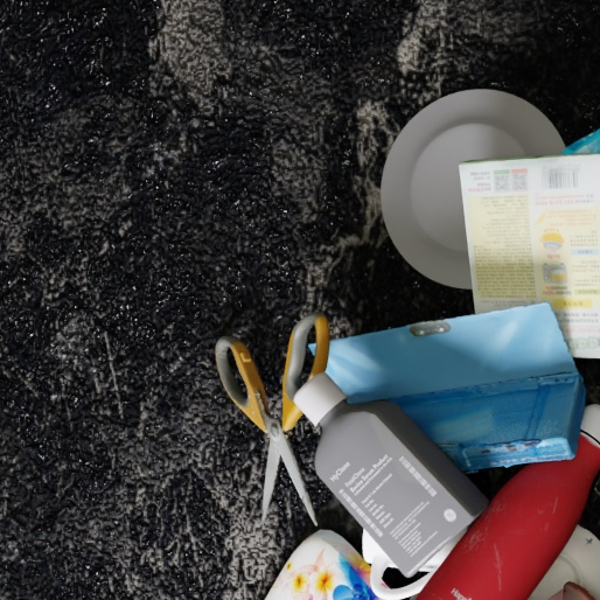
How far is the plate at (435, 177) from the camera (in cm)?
95.9
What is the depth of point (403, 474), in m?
0.854
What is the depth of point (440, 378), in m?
0.857
